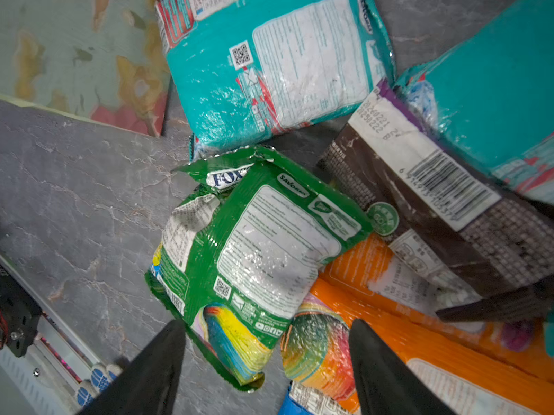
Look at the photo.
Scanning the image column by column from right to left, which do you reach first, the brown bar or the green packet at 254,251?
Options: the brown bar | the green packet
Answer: the brown bar
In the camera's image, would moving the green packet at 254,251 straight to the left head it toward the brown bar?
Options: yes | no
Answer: no
